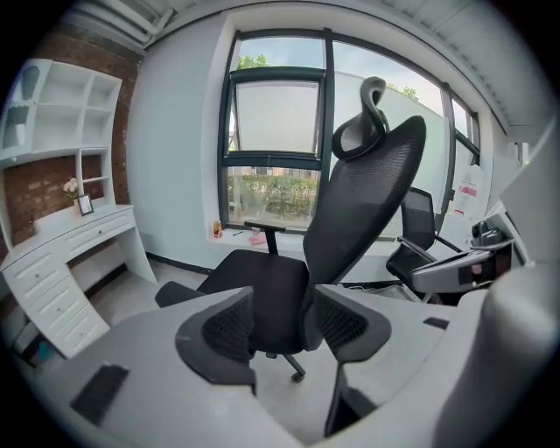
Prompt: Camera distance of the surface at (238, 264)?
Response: 665 mm

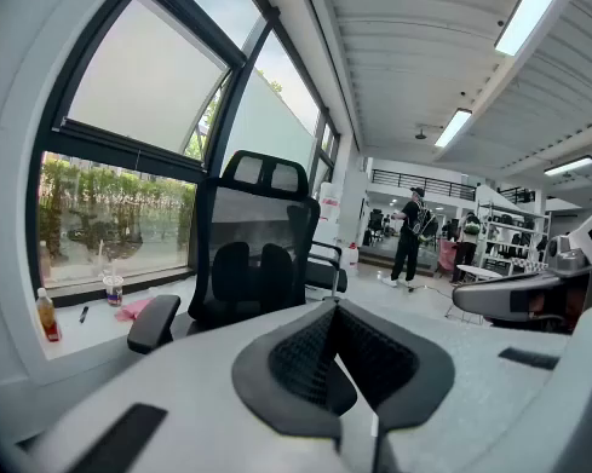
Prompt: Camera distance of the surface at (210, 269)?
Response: 692 mm

